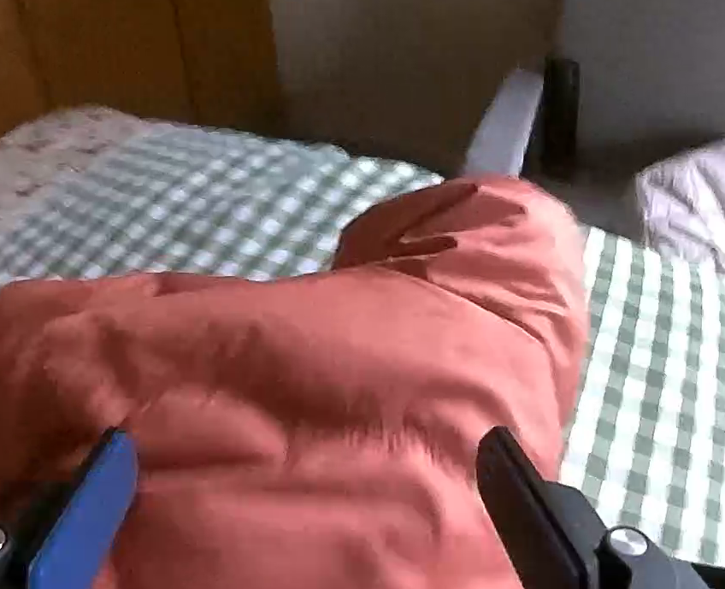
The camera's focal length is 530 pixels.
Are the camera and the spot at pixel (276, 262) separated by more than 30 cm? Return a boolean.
True
